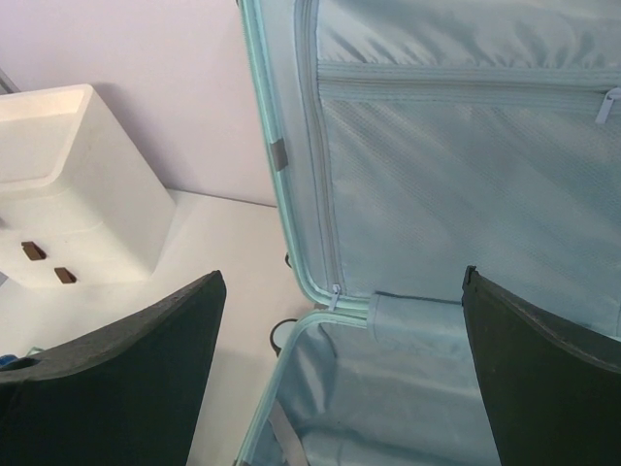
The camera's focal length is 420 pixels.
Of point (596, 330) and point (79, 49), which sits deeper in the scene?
point (79, 49)
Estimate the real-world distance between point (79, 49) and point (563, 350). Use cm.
80.2
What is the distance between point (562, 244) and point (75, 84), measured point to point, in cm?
80.2
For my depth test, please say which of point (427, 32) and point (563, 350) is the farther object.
point (427, 32)
